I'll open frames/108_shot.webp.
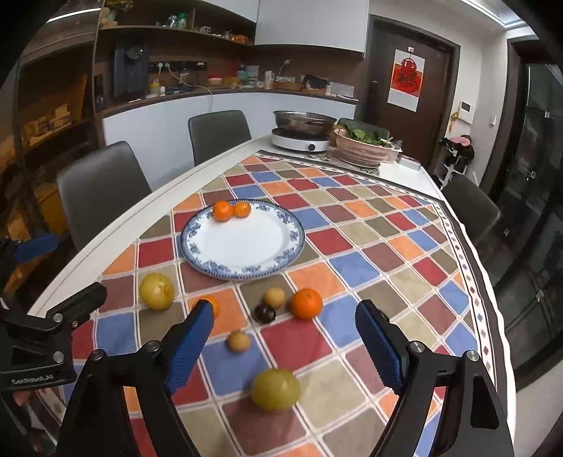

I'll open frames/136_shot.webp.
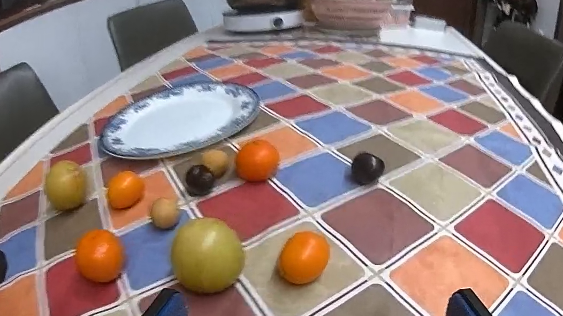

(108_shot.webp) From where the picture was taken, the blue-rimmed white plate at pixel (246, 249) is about 352 millimetres away.
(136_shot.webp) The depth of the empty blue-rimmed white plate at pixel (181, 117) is 402 millimetres.
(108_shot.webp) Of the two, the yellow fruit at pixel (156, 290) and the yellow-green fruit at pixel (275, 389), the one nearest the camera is the yellow-green fruit.
